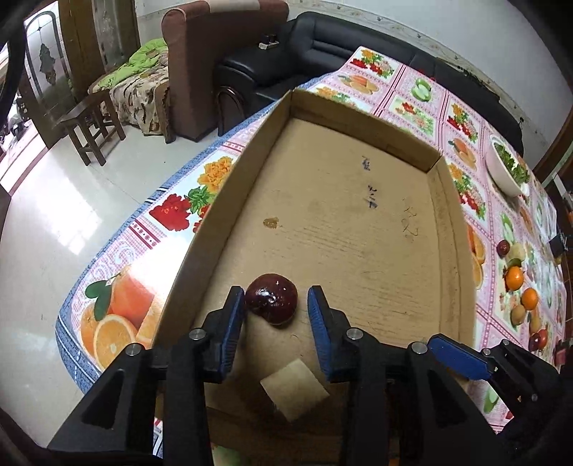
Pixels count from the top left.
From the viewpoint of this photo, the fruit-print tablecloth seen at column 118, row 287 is 129 millimeters away.
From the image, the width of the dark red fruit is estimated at 31 millimeters.
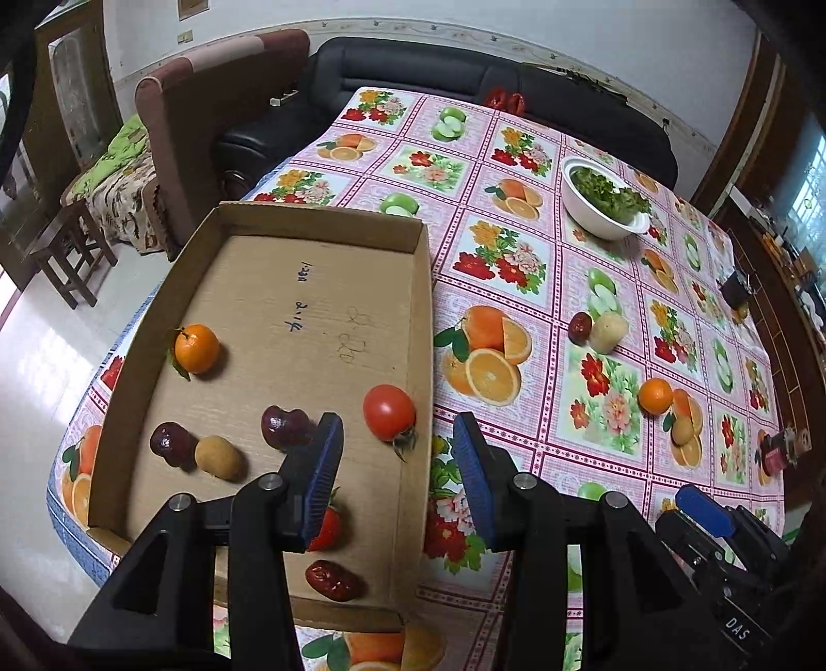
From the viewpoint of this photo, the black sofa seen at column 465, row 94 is 1075 millimeters away.
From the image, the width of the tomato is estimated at 31 millimeters.
